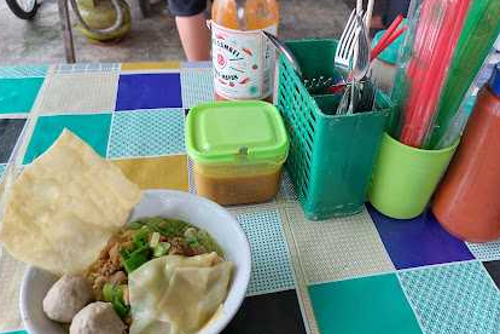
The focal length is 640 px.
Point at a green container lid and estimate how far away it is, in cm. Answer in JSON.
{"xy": [236, 133], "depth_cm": 50.3}
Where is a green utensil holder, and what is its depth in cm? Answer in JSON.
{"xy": [326, 137], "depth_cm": 47.3}
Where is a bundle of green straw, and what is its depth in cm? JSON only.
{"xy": [484, 29], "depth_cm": 44.8}
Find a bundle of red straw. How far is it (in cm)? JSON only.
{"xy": [441, 24], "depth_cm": 45.1}
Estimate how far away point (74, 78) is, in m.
0.677
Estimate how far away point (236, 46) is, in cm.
53.9
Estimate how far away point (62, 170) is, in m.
0.439
